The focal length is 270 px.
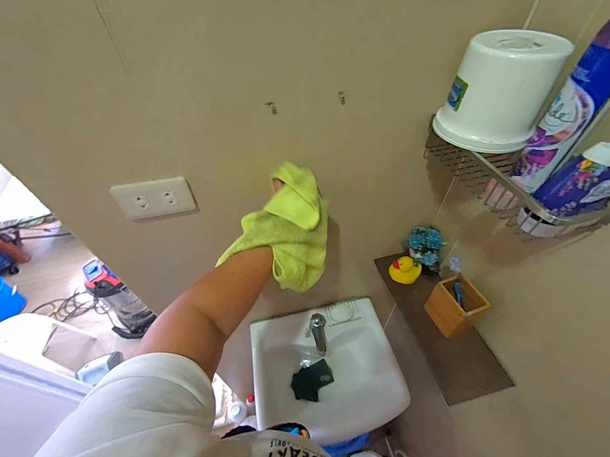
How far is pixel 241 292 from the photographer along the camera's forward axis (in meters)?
0.381

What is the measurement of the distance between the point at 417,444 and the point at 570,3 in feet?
4.737

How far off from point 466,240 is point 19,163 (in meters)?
0.830

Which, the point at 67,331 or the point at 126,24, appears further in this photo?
the point at 67,331

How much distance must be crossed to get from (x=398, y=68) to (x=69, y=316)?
2194mm

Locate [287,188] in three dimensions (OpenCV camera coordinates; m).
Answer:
(-0.031, -0.069, 0.461)

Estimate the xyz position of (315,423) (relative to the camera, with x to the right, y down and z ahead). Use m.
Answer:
(0.031, 0.571, 0.779)

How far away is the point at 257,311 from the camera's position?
4.835ft

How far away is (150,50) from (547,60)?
1.653ft

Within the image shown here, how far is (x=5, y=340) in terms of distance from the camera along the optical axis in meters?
1.214

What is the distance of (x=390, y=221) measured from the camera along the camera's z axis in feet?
2.421

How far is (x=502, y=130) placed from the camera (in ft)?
1.282

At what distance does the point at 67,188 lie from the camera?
443mm

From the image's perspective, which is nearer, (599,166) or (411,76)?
(599,166)

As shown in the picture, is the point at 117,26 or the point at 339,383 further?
the point at 339,383

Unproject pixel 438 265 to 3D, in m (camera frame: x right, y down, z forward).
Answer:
(0.368, 0.103, 0.737)

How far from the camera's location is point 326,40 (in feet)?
1.498

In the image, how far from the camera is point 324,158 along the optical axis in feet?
1.982

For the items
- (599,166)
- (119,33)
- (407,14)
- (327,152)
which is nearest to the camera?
(599,166)

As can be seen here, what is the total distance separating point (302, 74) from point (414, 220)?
465mm

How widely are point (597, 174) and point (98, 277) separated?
1796mm

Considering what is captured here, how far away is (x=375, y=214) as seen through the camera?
73.2 centimetres

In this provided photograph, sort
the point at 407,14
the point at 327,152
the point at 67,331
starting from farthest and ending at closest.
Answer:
the point at 67,331, the point at 327,152, the point at 407,14
